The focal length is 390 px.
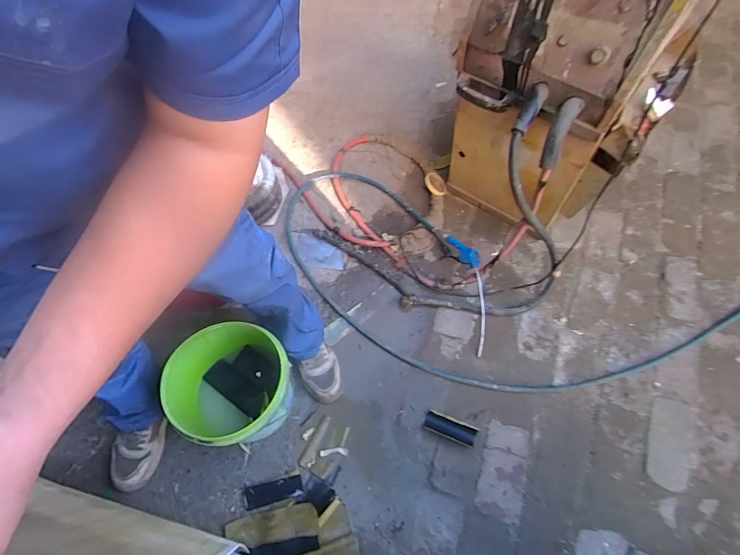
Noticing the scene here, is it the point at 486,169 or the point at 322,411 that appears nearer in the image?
the point at 322,411

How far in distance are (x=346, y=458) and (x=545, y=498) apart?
0.490 meters

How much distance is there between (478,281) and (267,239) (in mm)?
648

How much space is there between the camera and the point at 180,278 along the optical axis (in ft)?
1.006

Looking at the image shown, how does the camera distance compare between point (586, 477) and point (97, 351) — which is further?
point (586, 477)

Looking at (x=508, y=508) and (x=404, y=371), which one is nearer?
(x=508, y=508)

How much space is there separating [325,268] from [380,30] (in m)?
1.303

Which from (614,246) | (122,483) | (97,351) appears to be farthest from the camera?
(614,246)

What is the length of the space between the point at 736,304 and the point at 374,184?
1224mm

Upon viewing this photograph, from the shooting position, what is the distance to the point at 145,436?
924 mm

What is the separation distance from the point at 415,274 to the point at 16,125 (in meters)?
1.084

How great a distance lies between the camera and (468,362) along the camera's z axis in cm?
110.8

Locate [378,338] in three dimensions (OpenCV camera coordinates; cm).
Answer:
(2.6, 18.1, 115.0)

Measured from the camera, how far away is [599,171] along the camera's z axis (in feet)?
3.319

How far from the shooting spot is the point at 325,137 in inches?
59.92

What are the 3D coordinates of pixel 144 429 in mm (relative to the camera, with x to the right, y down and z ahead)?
(-534, 358, 922)

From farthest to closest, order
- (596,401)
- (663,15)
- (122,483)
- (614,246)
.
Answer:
(614,246), (596,401), (122,483), (663,15)

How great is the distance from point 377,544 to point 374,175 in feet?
3.725

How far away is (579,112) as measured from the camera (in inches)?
32.44

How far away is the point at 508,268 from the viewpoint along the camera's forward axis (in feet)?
4.121

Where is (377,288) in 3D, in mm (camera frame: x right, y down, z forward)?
(25, 36, 1233)

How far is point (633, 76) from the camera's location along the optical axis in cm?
73.7

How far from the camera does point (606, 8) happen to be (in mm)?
704
